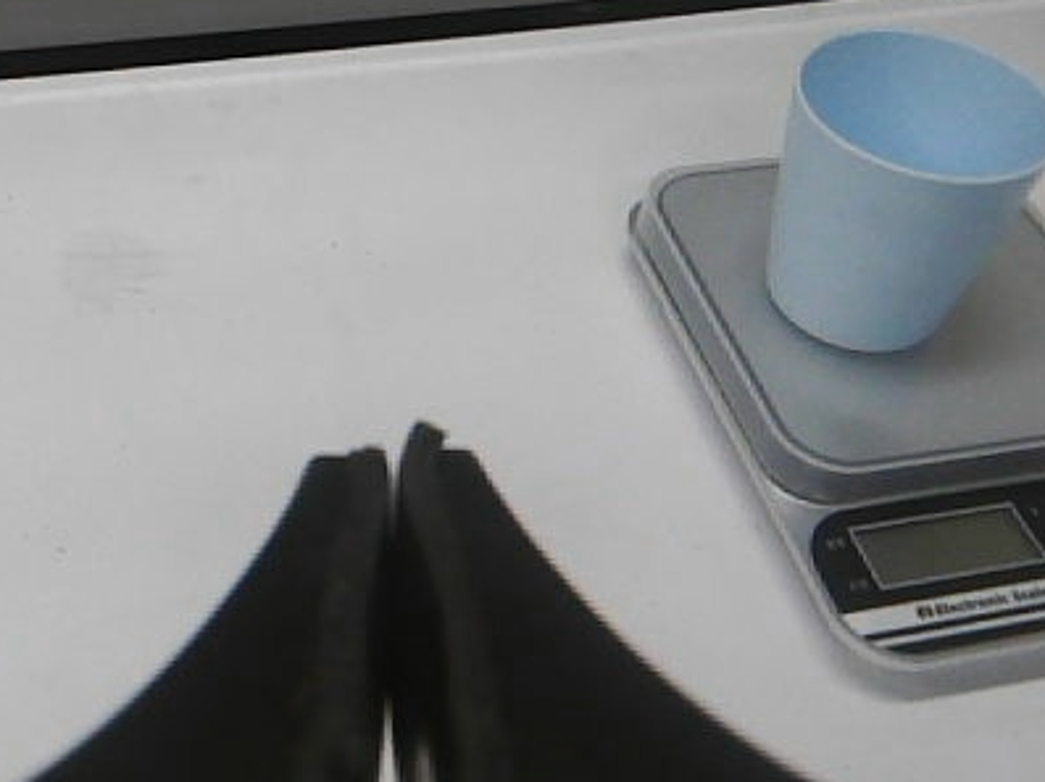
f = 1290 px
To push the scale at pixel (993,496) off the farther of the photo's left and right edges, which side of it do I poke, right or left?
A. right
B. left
A

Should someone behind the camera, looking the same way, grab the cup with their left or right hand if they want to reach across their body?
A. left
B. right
A

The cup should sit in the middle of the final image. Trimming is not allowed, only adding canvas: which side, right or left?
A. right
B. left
A

